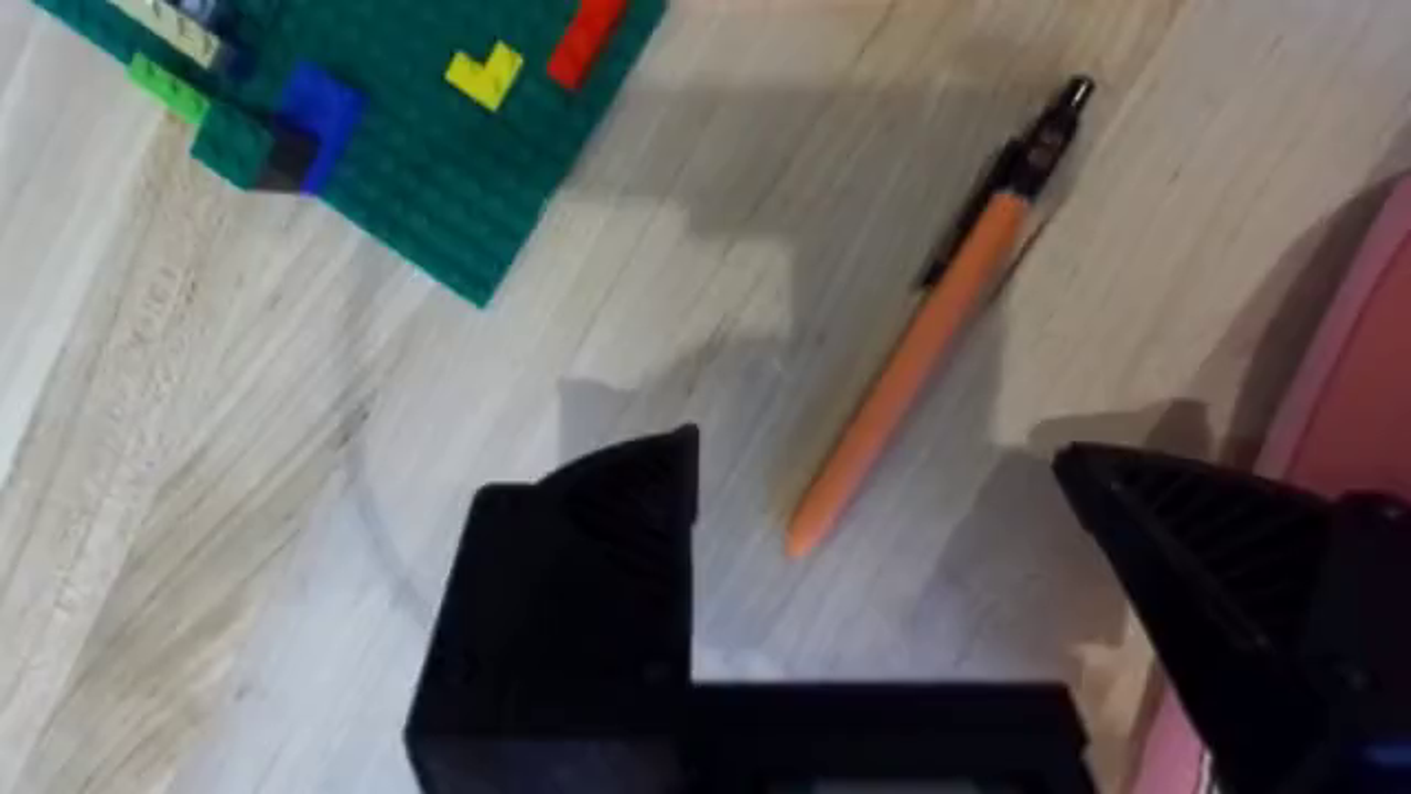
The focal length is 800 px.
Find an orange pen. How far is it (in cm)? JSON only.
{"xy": [962, 272], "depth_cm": 21.4}
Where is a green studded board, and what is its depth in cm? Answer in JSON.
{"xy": [453, 168], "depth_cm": 22.5}
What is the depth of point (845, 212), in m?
0.221
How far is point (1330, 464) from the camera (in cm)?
19.4
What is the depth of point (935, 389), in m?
0.226
